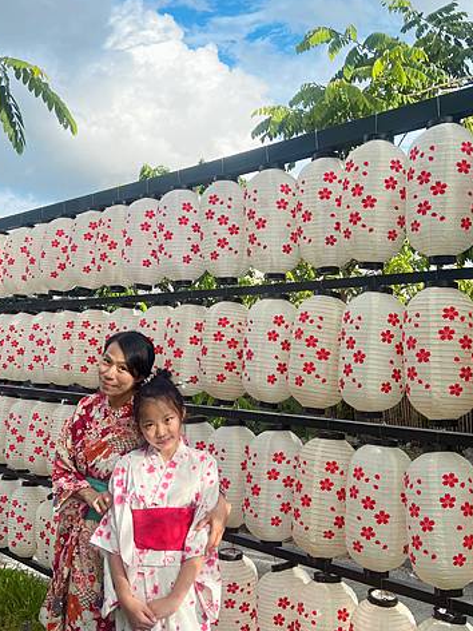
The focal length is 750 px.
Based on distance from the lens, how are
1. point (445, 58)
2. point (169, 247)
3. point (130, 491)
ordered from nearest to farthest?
point (130, 491) < point (169, 247) < point (445, 58)

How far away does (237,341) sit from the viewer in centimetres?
359

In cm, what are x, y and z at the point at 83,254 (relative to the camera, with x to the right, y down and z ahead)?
(-98, -39, 480)

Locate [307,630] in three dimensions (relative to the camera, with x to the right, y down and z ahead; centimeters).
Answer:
(30, 130, 310)

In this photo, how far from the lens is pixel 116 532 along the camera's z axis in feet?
8.28

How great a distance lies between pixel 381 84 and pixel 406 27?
10.2ft

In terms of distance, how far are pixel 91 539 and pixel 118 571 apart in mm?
142

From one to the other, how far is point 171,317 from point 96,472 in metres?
1.27

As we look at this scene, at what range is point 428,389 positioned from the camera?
8.56 feet

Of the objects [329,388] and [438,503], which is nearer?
[438,503]

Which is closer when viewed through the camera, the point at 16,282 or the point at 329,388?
the point at 329,388

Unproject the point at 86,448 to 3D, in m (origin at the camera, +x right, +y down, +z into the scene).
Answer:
(-0.57, 0.51, 2.89)

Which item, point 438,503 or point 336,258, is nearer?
point 438,503

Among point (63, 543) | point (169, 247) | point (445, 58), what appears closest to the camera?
point (63, 543)

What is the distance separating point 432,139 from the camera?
2700mm

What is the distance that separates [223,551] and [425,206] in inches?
77.8

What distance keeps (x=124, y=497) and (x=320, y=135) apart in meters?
1.77

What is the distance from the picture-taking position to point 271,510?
10.7ft

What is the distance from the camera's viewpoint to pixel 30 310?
5.55 meters

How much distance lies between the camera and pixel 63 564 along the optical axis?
297cm

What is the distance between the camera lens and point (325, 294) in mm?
3154

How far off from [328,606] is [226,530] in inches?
30.2

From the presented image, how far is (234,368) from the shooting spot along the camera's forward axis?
3.59 metres
